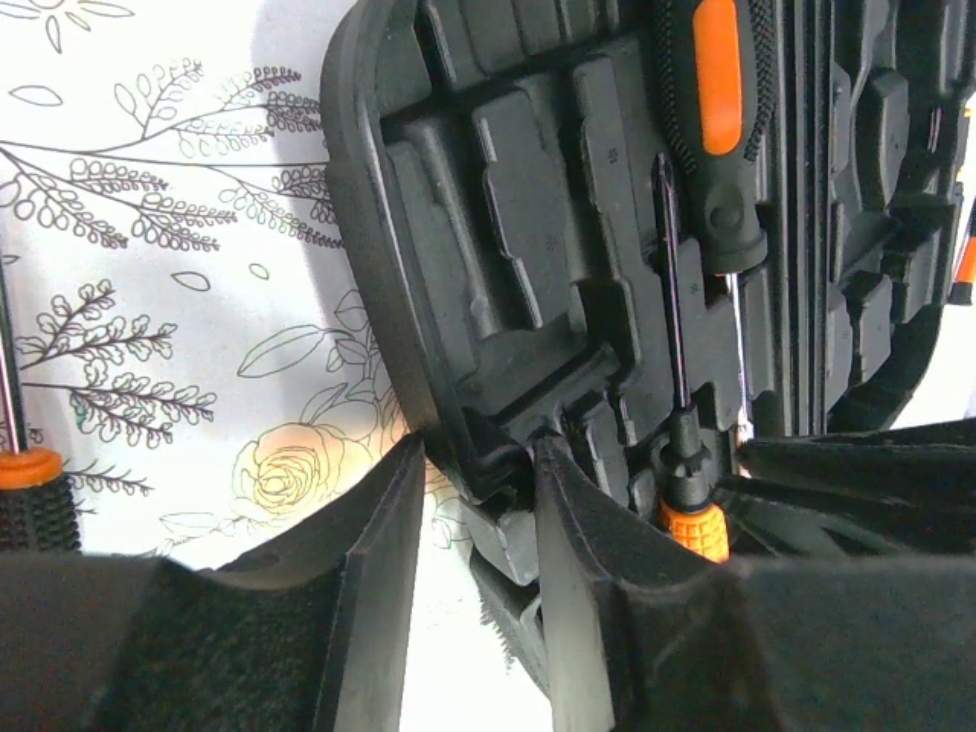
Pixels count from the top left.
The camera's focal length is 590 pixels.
Q: To push the orange-and-black handle at (x=717, y=60) off the nearer of the photo's left and right edges, which side of it do I poke, right or left?
[A] left [B] right
A: A
Q: Would moving the gripper left in the camera's view bring it closer to the orange-and-black handle at (x=717, y=60)?
[A] no [B] yes
A: A
